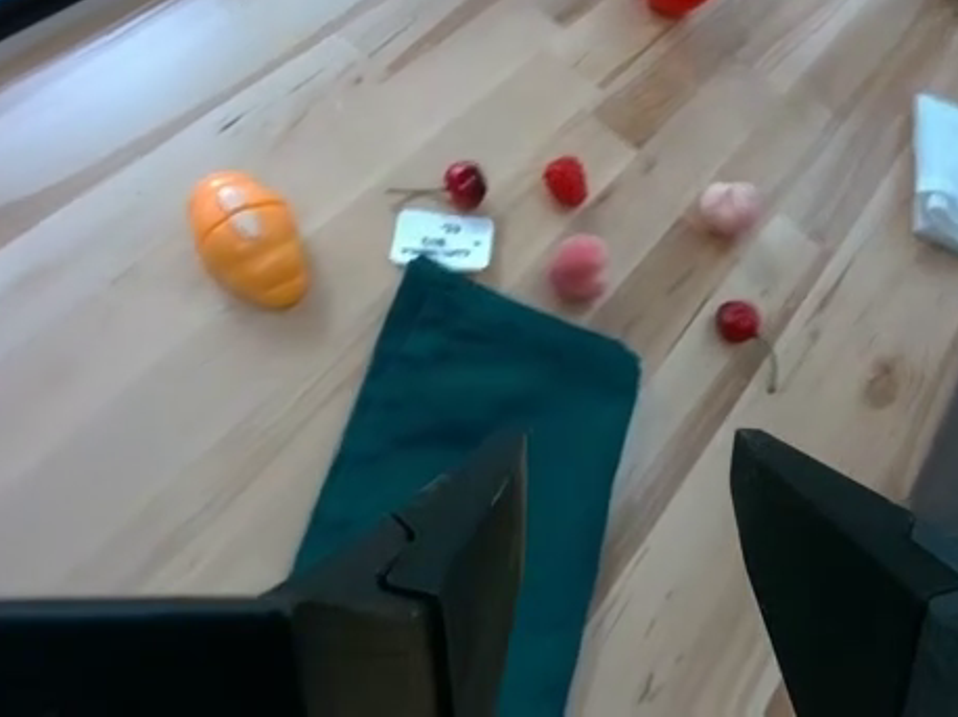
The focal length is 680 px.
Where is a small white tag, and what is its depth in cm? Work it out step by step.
Position in the image: (446, 237)
Edges: (393, 235), (493, 246)
Size in pixels = sqrt((493 - 393)**2 + (246 - 235)**2) = 101 px
Real size ~ 5.2 cm
Depth = focal length * real size / size in pixels = 680 * 5.2 / 101 = 35.0 cm
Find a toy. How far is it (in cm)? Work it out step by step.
Position in the image: (243, 224)
Edges: (230, 171), (263, 305)
Size in pixels = sqrt((263 - 230)**2 + (305 - 171)**2) = 138 px
Real size ~ 6.4 cm
Depth = focal length * real size / size in pixels = 680 * 6.4 / 138 = 31.5 cm
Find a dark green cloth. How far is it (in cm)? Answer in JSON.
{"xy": [484, 368], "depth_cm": 32.2}
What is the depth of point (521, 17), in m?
0.432
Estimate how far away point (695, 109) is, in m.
0.439
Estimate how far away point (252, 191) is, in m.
0.308
